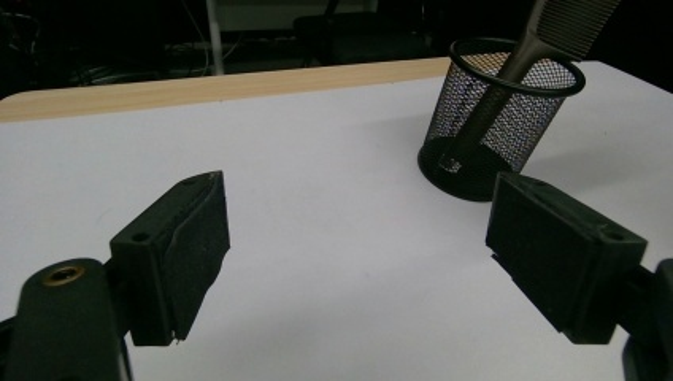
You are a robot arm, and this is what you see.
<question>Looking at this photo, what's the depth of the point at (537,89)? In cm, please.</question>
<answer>20.8</answer>
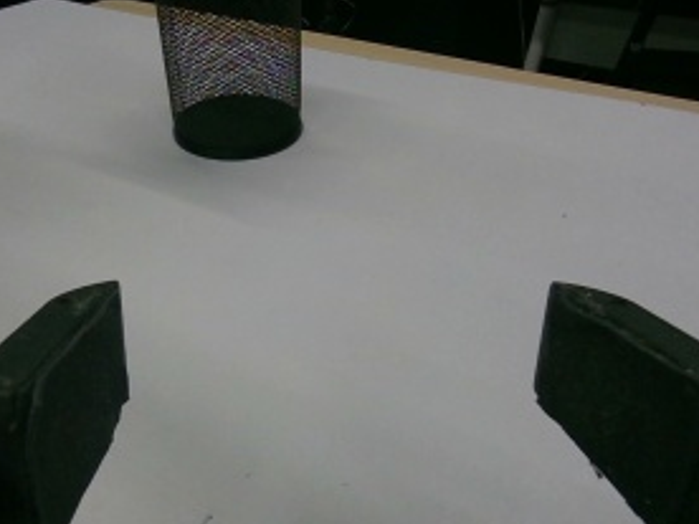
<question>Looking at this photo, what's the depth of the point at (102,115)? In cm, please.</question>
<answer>36.4</answer>
